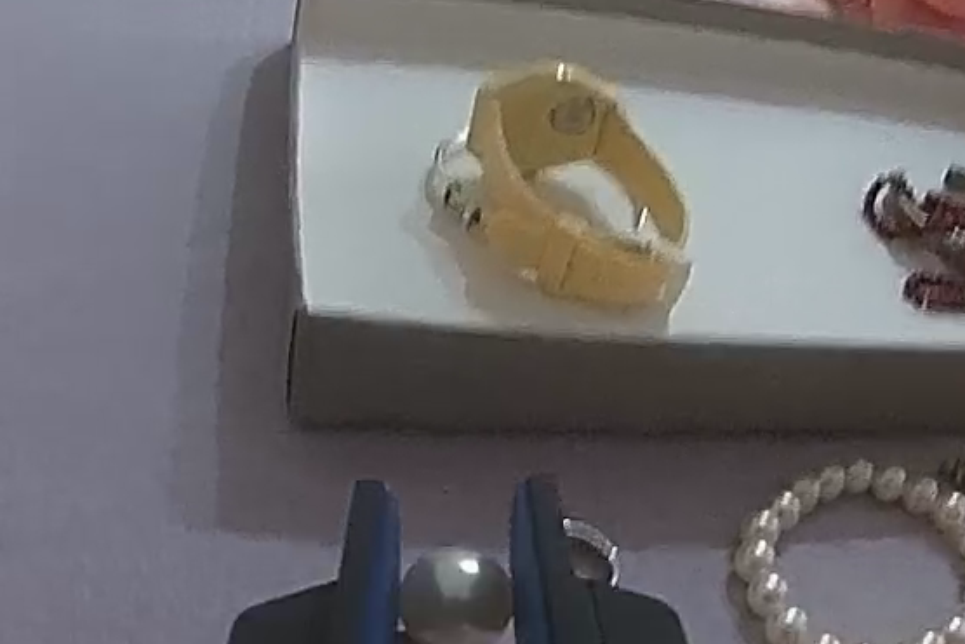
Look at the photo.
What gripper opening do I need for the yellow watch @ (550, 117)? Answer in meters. 0.080
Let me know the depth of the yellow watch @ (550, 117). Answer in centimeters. 33.0
